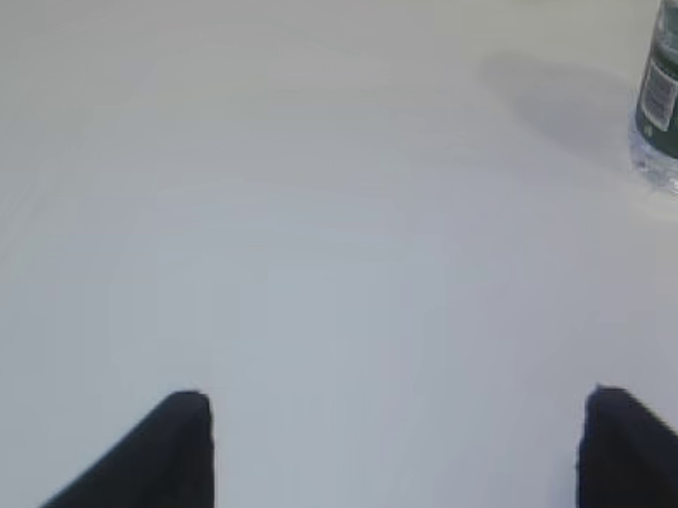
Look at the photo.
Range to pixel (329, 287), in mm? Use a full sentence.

From the lens, pixel (329, 287) is about 401 millimetres away.

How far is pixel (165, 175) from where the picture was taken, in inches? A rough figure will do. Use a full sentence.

Pixel (165, 175) lies at roughly 18 inches from the camera.

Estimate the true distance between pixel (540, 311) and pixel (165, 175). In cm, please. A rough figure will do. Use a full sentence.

The 3D distance between pixel (540, 311) and pixel (165, 175) comes to 21 centimetres.

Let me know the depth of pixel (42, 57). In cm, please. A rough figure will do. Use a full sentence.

Pixel (42, 57) is at a depth of 52 centimetres.

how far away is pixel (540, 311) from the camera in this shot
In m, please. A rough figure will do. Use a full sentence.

The depth of pixel (540, 311) is 0.38 metres.

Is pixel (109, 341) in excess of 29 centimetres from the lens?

Yes

